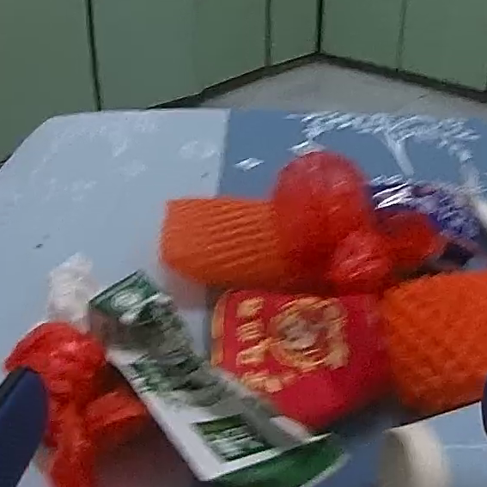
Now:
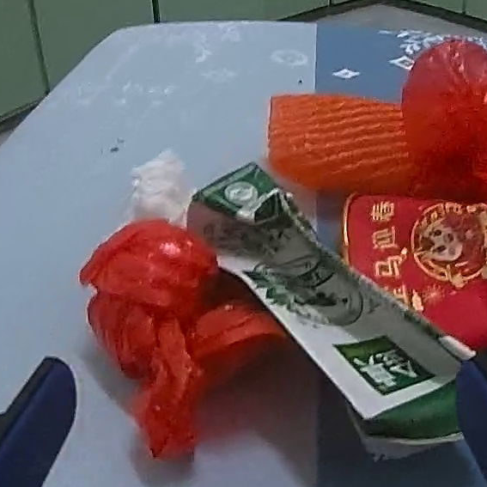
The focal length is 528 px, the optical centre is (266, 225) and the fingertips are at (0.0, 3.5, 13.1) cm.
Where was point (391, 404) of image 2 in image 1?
[229, 469]
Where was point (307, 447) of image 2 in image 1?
out of view
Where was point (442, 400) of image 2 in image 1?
[277, 465]
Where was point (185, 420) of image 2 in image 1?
[80, 480]
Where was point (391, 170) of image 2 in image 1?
[267, 265]
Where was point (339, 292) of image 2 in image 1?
[205, 379]
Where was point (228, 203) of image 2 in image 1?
[113, 310]
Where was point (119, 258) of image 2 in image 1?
[31, 354]
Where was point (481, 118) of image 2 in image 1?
[334, 224]
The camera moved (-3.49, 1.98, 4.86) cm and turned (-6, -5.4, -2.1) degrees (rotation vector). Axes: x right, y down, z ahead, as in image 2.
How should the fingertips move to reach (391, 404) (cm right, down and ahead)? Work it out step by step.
In image 1: (229, 469)
Lens distortion: too large to triangulate
Estimated depth ≈ 14.5 cm
Right of the camera ≈ 3.6 cm
Down from the camera ≈ 5.2 cm
Offset = (right, down, depth) - fingertips = (3.6, 5.2, 14.5) - (0.0, 3.5, 13.1) = (3.6, 1.7, 1.4) cm
If I closed now, would that point be between the fingertips? no
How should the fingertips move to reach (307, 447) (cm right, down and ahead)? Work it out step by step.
In image 1: out of view, so can't triangulate
Estimated depth ≈ 17.1 cm
Right of the camera ≈ 1.4 cm
Down from the camera ≈ 7.7 cm
Offset = (right, down, depth) - fingertips = (1.4, 7.7, 17.1) - (0.0, 3.5, 13.1) = (1.4, 4.2, 4.0) cm
If I closed now, would that point be between the fingertips? no
